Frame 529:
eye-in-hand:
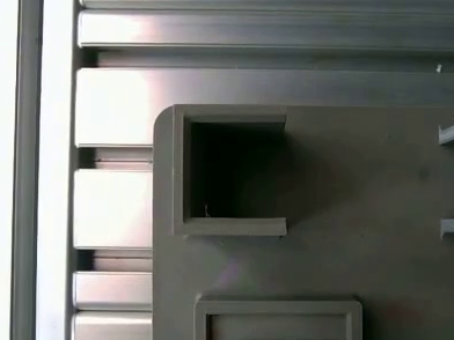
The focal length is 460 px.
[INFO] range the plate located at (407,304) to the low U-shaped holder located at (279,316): 1.9 in
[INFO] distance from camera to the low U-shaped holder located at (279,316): 6.2 in
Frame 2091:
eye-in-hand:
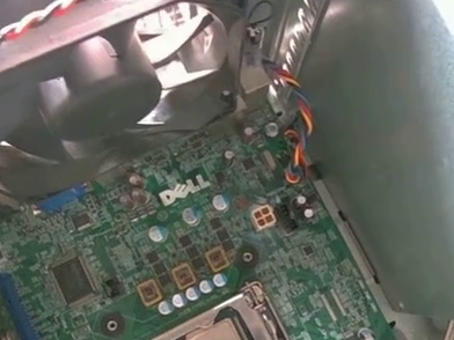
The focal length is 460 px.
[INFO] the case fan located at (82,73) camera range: 5.3 in
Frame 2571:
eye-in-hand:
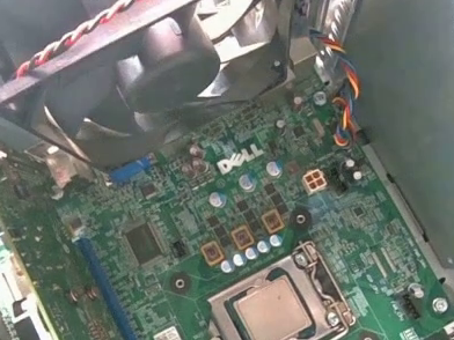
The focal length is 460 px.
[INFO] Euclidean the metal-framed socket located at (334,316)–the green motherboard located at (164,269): 3.8 in
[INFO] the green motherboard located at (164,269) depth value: 10.0 in
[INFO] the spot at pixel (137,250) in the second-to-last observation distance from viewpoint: 9.4 in
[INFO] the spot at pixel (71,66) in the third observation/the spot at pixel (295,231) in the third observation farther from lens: the spot at pixel (295,231) in the third observation
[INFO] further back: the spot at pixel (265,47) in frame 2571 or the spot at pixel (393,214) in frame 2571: the spot at pixel (393,214) in frame 2571
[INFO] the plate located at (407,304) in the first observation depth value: 6.4 in
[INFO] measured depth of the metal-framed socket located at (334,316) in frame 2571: 9.4 in
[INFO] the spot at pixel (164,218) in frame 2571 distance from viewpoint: 10.3 in
